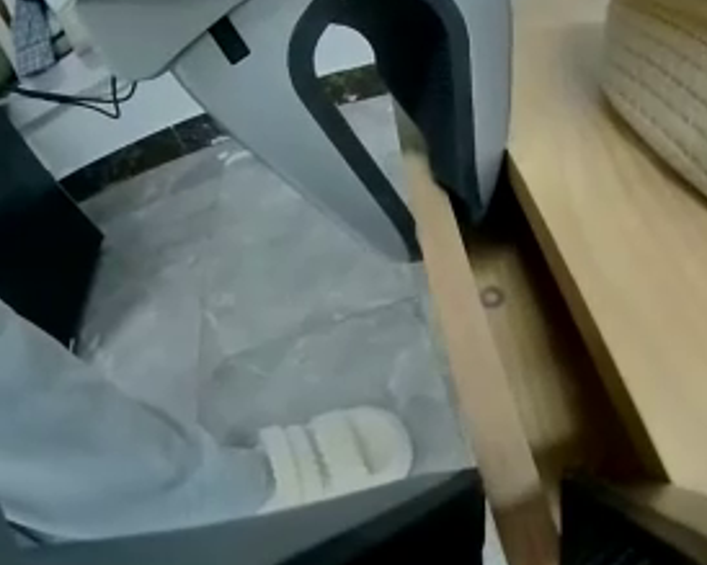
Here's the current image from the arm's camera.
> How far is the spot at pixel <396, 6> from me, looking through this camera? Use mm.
116 mm
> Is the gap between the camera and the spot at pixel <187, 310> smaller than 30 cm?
No
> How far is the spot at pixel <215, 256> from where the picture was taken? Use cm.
87.3 cm
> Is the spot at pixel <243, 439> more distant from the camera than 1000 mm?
No
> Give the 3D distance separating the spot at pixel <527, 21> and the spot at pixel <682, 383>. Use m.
0.231 m
